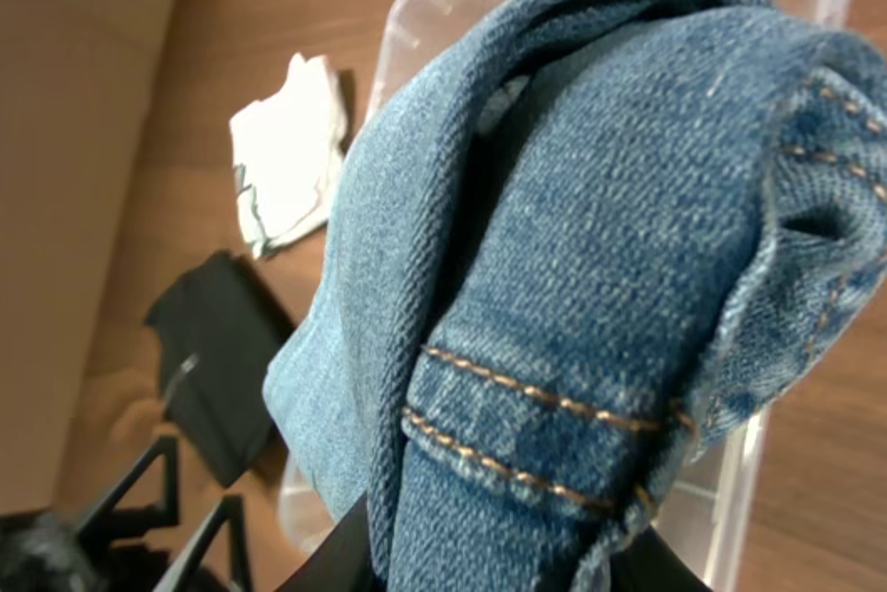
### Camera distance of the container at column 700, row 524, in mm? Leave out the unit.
356

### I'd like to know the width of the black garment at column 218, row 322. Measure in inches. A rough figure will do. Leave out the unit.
6

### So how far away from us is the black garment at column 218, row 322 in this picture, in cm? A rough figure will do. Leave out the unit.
56

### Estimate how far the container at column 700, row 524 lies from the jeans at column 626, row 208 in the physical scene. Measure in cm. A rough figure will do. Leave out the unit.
36

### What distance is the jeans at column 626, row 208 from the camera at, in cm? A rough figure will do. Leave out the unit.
6

